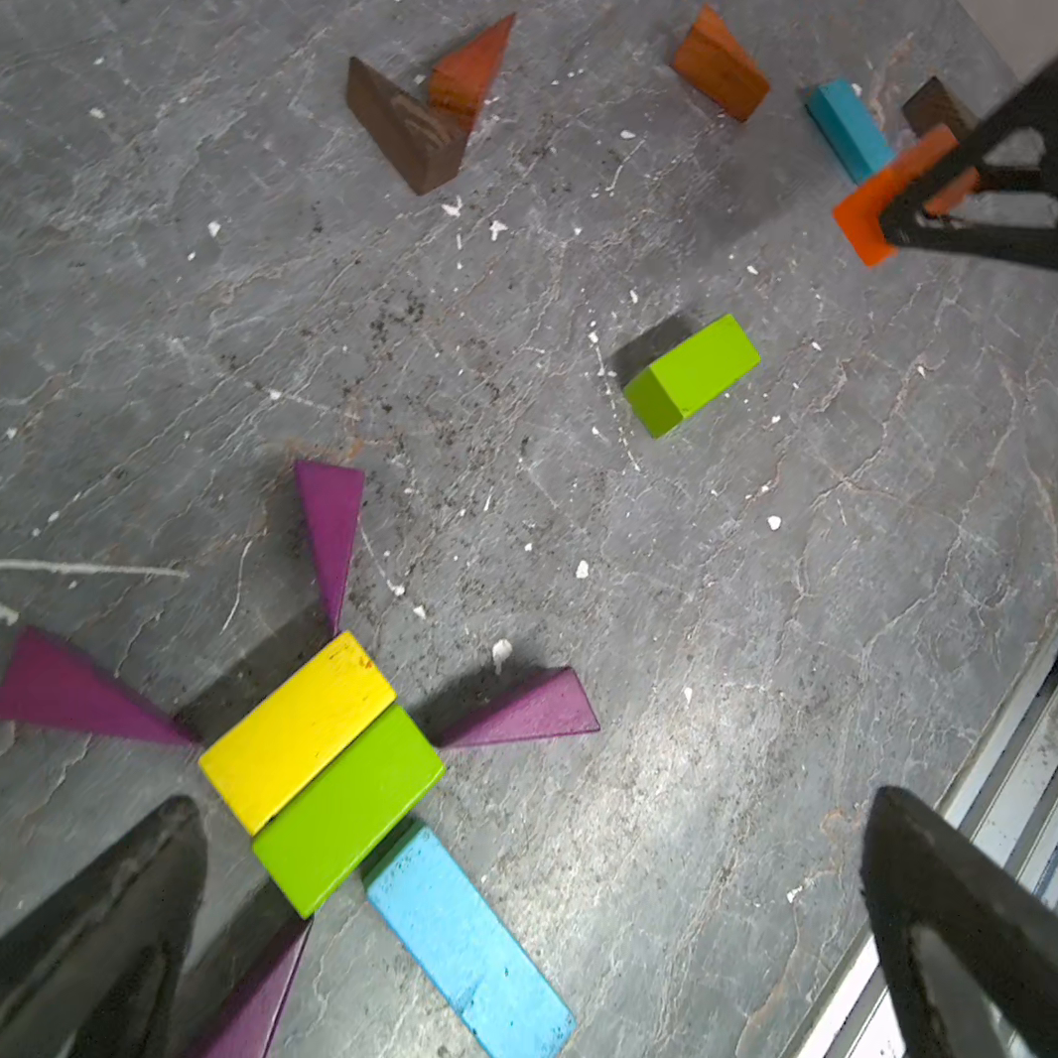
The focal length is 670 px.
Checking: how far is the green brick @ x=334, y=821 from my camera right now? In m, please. 0.220 m
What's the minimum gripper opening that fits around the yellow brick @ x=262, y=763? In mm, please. 29 mm
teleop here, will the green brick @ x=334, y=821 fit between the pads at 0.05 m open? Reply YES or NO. YES
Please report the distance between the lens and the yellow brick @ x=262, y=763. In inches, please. 8.6 in
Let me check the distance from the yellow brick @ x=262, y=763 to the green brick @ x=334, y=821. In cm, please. 3.0 cm
